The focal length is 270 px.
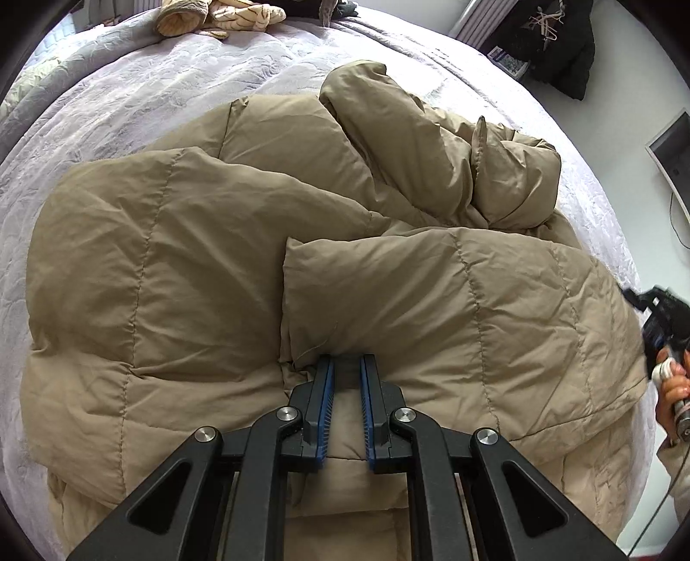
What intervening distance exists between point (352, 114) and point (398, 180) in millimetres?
50

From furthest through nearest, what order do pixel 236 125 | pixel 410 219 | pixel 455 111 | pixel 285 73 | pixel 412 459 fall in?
pixel 455 111, pixel 285 73, pixel 410 219, pixel 236 125, pixel 412 459

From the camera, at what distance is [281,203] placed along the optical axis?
3.93 inches

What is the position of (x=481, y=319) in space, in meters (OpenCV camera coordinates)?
(0.061, 0.011, 0.112)

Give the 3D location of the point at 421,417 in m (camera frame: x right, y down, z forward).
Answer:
(0.022, 0.037, 0.073)

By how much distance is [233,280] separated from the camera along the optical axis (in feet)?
0.300

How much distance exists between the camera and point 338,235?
113 mm

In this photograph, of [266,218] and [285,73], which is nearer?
[266,218]

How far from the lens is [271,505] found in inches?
1.71

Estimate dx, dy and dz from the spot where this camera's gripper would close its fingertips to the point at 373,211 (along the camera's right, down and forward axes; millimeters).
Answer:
(14, -79, 5)

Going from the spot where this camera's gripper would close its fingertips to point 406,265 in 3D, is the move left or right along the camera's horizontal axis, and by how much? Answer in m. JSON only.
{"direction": "right", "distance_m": 0.024}

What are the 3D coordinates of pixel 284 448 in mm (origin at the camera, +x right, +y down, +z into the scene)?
(-18, 42, 65)

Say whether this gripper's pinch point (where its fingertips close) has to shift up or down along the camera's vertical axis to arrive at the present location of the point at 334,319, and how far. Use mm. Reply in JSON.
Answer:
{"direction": "up", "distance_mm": 26}

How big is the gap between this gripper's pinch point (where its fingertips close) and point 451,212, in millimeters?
114

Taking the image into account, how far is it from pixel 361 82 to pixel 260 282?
0.143 m

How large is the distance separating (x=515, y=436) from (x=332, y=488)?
0.276 feet

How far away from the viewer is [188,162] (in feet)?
0.297

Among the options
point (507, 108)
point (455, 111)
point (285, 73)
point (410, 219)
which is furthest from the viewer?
point (507, 108)

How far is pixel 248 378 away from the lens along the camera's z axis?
0.309 ft

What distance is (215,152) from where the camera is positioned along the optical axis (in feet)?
0.335

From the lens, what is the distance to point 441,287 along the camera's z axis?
0.112 meters

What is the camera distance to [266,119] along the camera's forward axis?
112 mm

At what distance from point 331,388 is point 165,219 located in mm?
90

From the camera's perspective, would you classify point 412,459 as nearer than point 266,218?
Yes

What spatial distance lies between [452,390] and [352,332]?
48mm

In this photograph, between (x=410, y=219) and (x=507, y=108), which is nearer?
(x=410, y=219)

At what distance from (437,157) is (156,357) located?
0.178m
